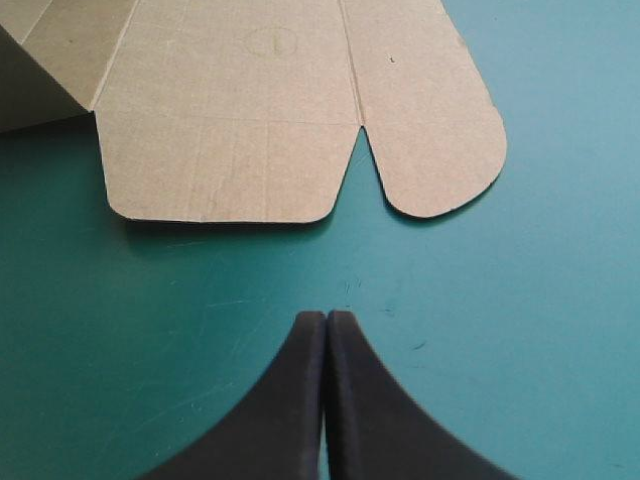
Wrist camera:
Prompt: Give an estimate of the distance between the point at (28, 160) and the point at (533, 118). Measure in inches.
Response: 8.6 in.

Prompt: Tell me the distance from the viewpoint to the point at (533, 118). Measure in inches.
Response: 8.9 in.

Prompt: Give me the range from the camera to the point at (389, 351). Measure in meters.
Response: 0.153 m.

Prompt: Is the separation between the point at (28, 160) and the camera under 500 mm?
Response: Yes.

